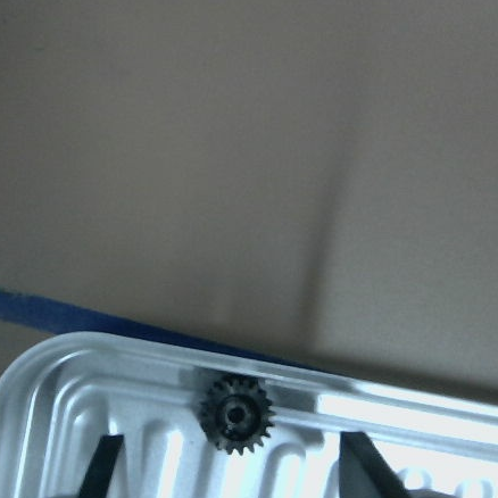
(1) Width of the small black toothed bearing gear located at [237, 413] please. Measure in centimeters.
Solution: 2.2
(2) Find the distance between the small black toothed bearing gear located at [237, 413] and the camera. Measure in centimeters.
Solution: 15.6
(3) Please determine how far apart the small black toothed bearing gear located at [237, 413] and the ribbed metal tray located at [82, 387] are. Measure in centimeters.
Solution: 4.7
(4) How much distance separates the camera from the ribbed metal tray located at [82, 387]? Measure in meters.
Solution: 0.160
